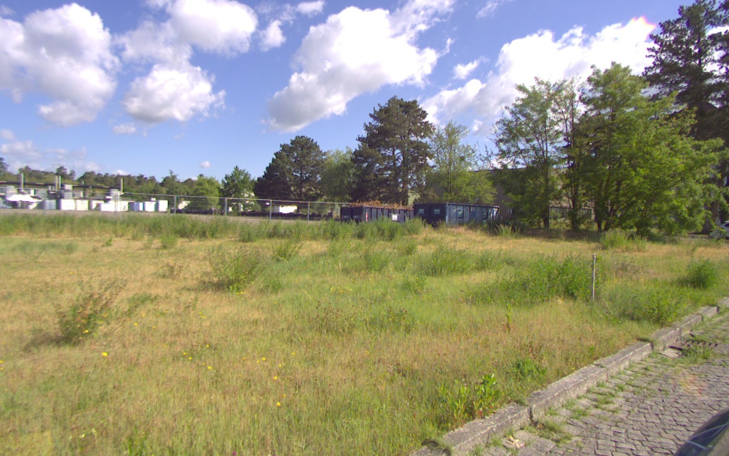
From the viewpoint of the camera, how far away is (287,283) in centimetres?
805

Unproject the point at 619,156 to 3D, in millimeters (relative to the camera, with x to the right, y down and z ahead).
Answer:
(14960, -4044, 27377)

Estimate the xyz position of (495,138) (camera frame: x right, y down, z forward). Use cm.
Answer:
(918, -608, 3219)

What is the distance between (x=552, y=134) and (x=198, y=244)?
26016 millimetres

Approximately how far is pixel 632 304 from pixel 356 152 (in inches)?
2353

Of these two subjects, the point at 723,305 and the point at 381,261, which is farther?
the point at 381,261

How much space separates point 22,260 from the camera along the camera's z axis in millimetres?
10463

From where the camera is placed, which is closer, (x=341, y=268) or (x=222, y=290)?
(x=222, y=290)

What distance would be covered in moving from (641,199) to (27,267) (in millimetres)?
30021

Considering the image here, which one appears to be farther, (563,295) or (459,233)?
(459,233)

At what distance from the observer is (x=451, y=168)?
208 ft

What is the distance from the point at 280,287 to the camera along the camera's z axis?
25.7 ft

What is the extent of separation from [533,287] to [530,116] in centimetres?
2462

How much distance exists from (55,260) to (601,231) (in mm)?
26933

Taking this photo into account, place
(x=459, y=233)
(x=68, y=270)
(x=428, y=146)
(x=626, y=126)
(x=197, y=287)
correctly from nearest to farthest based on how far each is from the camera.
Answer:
1. (x=197, y=287)
2. (x=68, y=270)
3. (x=459, y=233)
4. (x=626, y=126)
5. (x=428, y=146)

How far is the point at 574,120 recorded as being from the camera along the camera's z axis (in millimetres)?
28906

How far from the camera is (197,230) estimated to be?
17.5 m

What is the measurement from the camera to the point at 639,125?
25354 mm

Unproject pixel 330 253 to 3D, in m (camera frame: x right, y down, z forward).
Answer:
(-1.01, 0.70, 13.06)

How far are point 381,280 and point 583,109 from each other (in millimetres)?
26991

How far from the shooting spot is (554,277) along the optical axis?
792 centimetres

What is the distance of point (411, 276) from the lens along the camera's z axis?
906 cm

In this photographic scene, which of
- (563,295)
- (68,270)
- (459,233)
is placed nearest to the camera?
(563,295)
